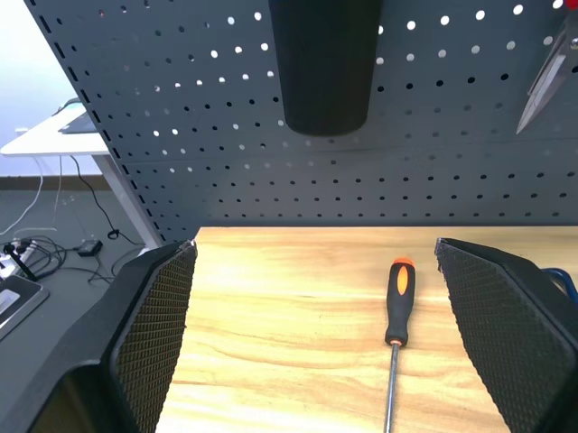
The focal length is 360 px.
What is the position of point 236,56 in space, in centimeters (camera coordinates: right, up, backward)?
(-4.8, 14.9, -32.9)

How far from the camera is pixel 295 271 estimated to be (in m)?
0.399

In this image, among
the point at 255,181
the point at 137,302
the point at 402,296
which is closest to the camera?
the point at 137,302

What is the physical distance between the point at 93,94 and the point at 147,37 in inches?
4.38

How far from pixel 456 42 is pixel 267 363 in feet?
1.042

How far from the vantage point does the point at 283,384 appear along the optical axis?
0.307 meters

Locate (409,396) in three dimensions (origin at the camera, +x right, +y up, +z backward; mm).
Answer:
(96, -143, -278)

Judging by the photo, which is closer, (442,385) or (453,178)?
(442,385)

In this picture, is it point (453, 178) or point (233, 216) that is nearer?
point (453, 178)

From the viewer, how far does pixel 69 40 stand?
36.1cm

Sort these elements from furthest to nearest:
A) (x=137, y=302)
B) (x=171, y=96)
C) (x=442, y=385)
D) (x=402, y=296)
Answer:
1. (x=171, y=96)
2. (x=402, y=296)
3. (x=442, y=385)
4. (x=137, y=302)

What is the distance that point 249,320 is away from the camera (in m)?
0.366

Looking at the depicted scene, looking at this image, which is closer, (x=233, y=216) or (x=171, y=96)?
(x=171, y=96)

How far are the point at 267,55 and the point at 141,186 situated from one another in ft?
0.885

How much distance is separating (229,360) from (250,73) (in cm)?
27.4

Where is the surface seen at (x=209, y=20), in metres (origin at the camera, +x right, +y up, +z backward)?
(-0.069, 0.174, -0.312)

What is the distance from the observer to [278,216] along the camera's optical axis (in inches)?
18.50

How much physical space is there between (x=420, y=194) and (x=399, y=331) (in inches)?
6.41

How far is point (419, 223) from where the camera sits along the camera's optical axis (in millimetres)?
427

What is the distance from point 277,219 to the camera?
1.548ft

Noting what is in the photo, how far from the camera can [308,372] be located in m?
0.310

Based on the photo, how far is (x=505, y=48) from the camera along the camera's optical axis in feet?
0.908

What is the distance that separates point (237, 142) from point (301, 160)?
7.4 centimetres
